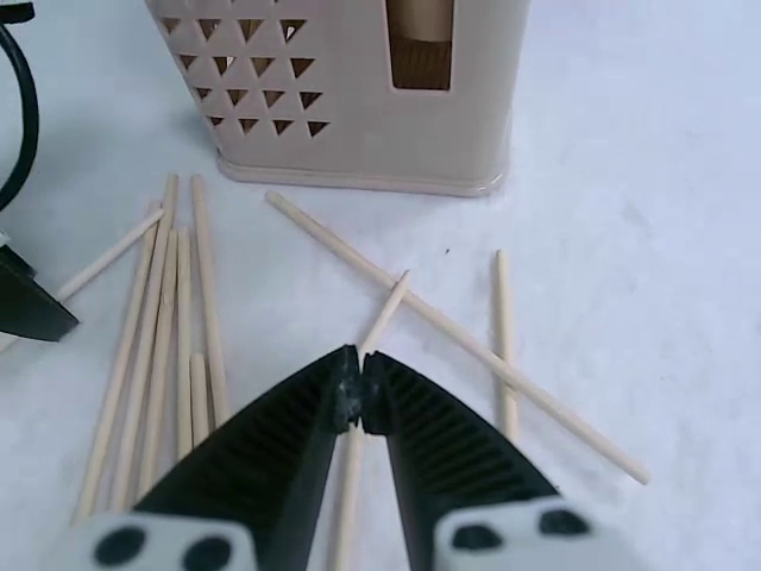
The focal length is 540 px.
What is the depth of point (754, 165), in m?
0.248
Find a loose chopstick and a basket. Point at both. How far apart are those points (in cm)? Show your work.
Loose chopstick: at (387, 313), depth ≈ 22.4 cm
Basket: at (344, 95), depth ≈ 21.7 cm
Offset across the image ≈ 9.0 cm
Depth offset = 22.4 - 21.7 = 0.7 cm
Distance = sqrt(offset across the image^2 + depth offset^2) = sqrt(9.0^2 + 0.7^2) = 9.0 cm
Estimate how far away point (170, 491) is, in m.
0.084
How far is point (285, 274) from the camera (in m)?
0.244
